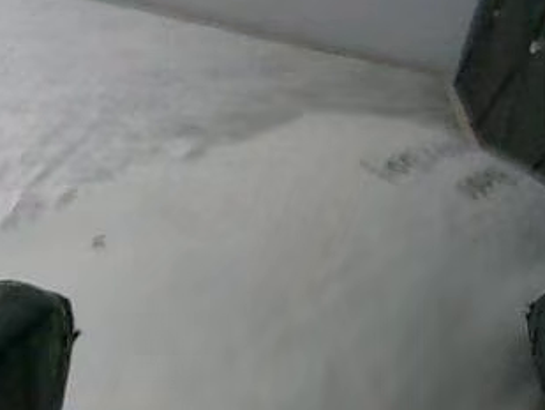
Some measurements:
### Range to the surface at 27,326? No need to be exact. Use a full sentence.
In camera coordinates, the surface at 27,326 has a depth of 83 mm.

### Quick one: depth of the surface at 120,264? No need to be exact. Use a full sentence.
The photo places the surface at 120,264 at a depth of 311 mm.

### The surface at 177,223 to the surface at 358,269, how far? No need to be exact. Use a full sentence.
distance from the surface at 177,223 to the surface at 358,269 is roughly 89 mm

